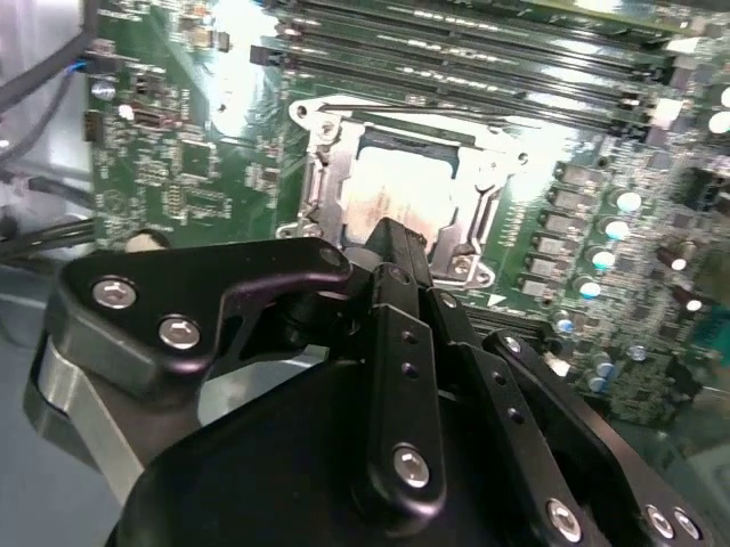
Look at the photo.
Quick sanity check: the socket at (325, 171) more than 40 centimeters out from the camera?
[A] Yes
[B] No
-> [B]
need distance the spot at pixel (508, 479) to the socket at (325, 171)
[A] 21.8 centimeters
[B] 14.9 centimeters
-> [B]
How far back from the lens is the spot at pixel (115, 139)?
[A] 20.5 centimeters
[B] 33.0 centimeters
-> [A]
How far back from the lens is the cpu at (388, 194)?
[A] 19.4 centimeters
[B] 134.9 centimeters
[C] 70.6 centimeters
[D] 37.0 centimeters
-> [A]
How much more remote from the camera is the spot at pixel (40, 302) than the spot at pixel (676, 507)?
[A] 8.1 centimeters
[B] 15.4 centimeters
[C] 4.3 centimeters
-> [B]
Estimate depth: the spot at pixel (183, 422).
[A] 7.1 centimeters
[B] 13.1 centimeters
[C] 3.8 centimeters
-> [A]
How far from the camera would you say the spot at pixel (613, 501) is?
[A] 8.6 centimeters
[B] 13.8 centimeters
[C] 22.4 centimeters
-> [A]
How far is the spot at pixel (443, 298) to the cpu at (388, 194)?
[A] 13.8 centimeters
[B] 7.5 centimeters
-> [B]
